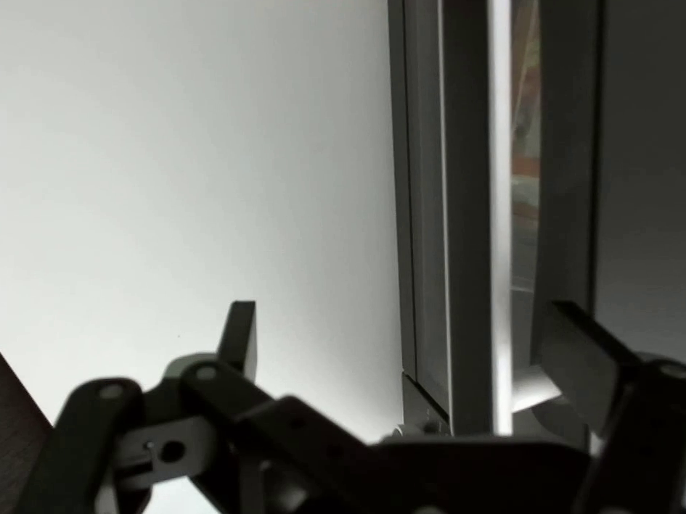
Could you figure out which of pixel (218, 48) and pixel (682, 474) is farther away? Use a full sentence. When pixel (218, 48) and pixel (682, 474) are compared by camera distance, the farther is pixel (218, 48).
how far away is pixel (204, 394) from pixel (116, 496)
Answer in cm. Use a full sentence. Measured in 3D, the distance from pixel (116, 496) to pixel (204, 394) is 2.4 centimetres.
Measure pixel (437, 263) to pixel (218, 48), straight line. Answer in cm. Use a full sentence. Going straight from pixel (437, 263) to pixel (218, 48) covers 19.9 centimetres.
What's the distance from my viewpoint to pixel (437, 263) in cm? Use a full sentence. Seen from the camera, pixel (437, 263) lies at a depth of 33.6 centimetres.
